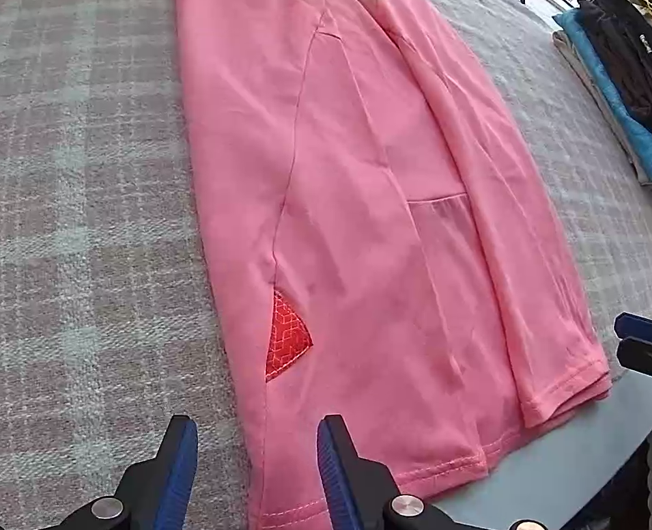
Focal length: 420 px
Need the camera-distance difference: the surface at [191, 224] minus the surface at [212, 479]. I need it in cm. A rough figure will do.
Answer: 4 cm
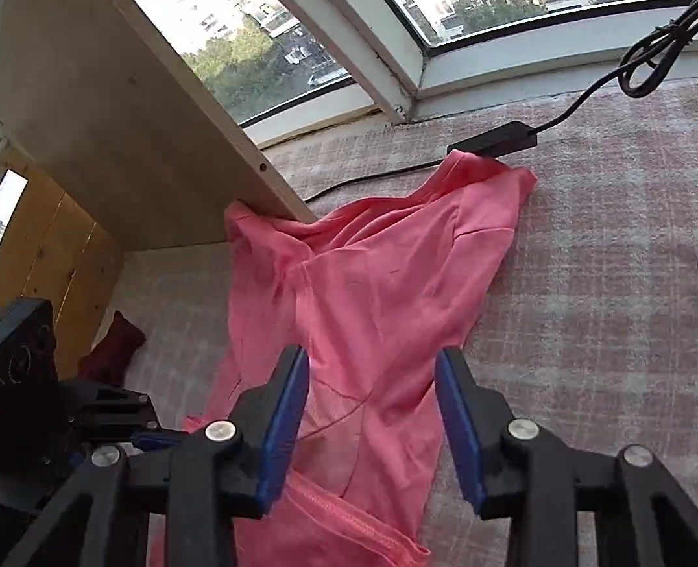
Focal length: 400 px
Need the camera-distance difference: the surface at [87, 84] minus the surface at [523, 283]. I need it in cm. A rough figure will do.
Answer: 4 cm
